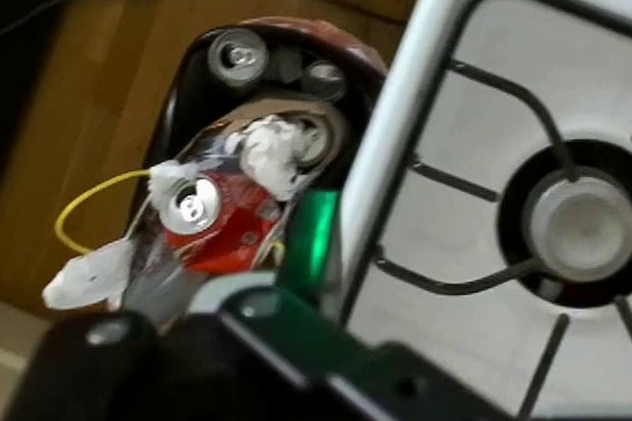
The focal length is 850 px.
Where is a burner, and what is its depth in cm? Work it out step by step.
Pixel: (580, 223)
Edge pixels: (582, 140), (582, 307)
Apparent size = 307 - 140 = 167 px
Physical size ≈ 10.1 cm
Depth = focal length × physical size / apparent size = 850 × 10.1 / 167 = 51.4 cm
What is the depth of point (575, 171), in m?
0.49
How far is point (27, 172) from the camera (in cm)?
151.3
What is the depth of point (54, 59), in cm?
149.3
